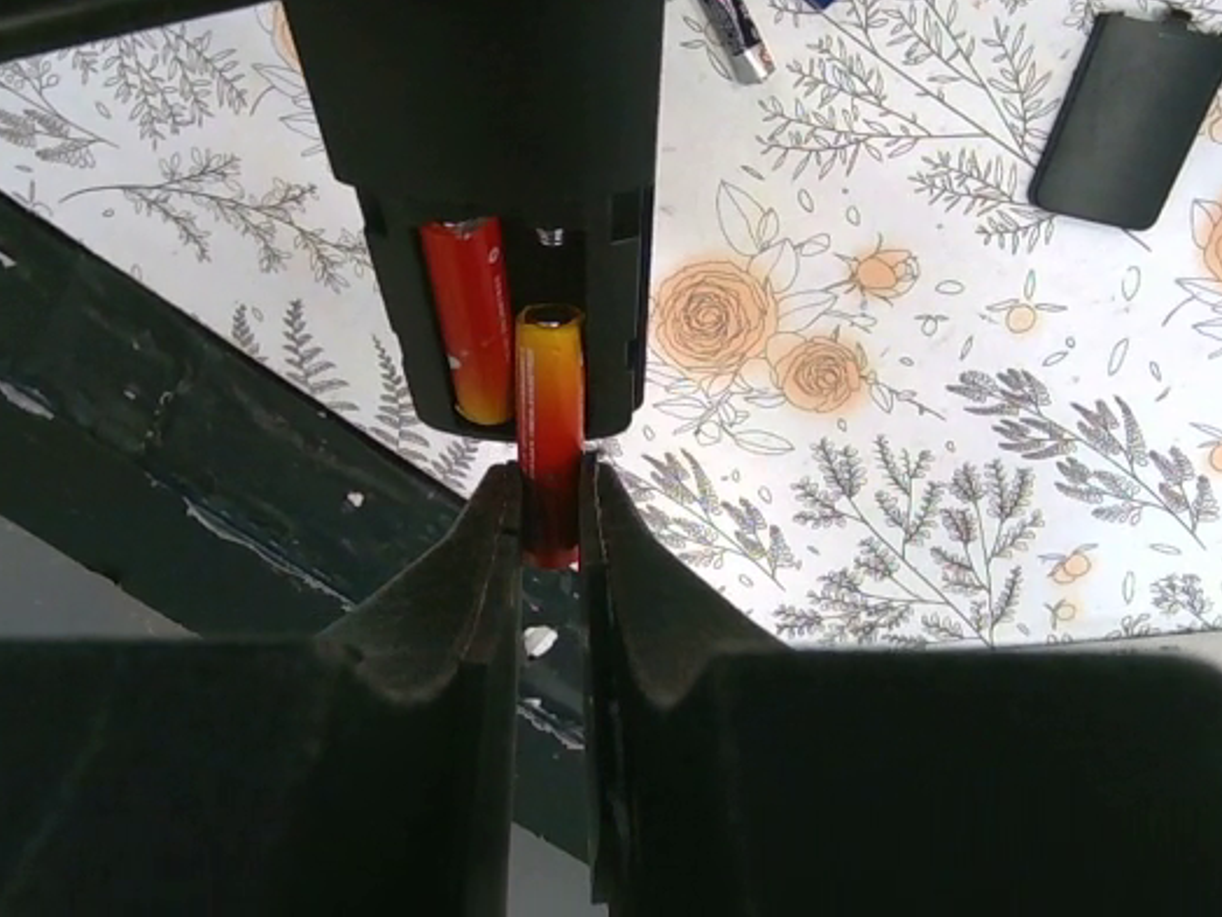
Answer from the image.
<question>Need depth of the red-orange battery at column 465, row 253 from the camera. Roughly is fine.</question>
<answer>Approximately 115 millimeters</answer>
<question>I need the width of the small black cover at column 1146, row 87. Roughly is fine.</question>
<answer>Approximately 39 millimeters</answer>
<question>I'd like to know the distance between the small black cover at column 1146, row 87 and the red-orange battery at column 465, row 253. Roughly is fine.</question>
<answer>Approximately 235 millimeters</answer>
